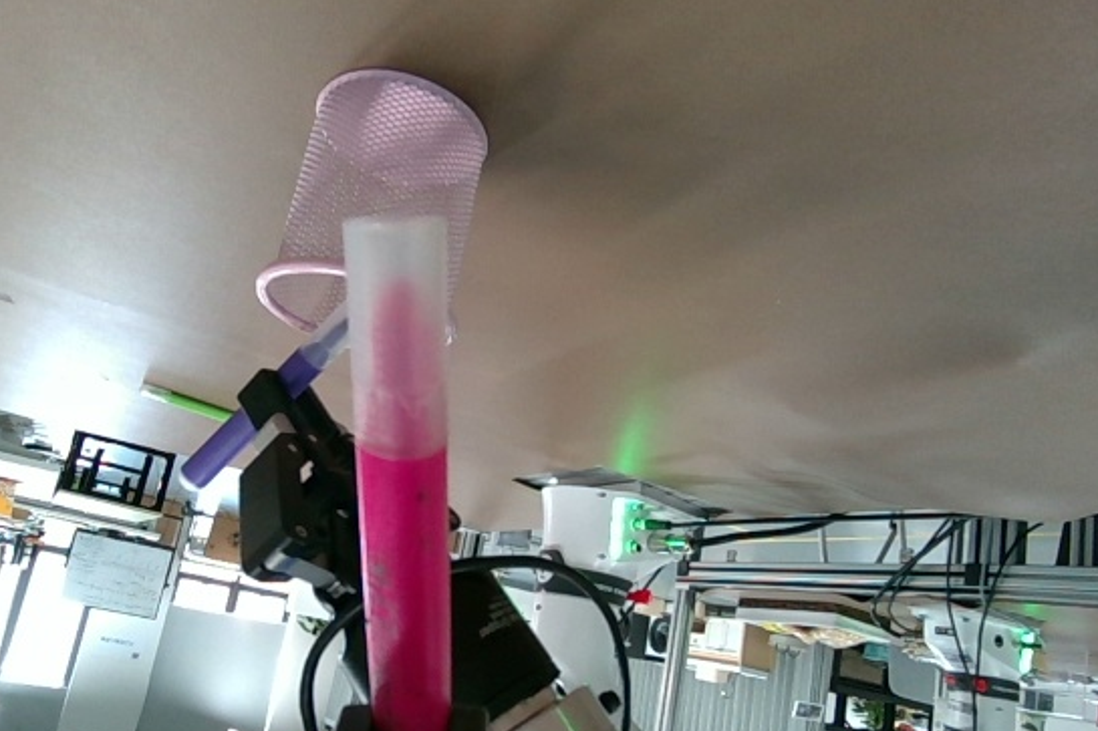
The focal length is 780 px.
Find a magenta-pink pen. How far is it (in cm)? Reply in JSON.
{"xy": [393, 256], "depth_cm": 11.2}
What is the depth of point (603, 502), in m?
0.98
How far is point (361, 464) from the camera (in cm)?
12.7
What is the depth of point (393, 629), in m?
0.13
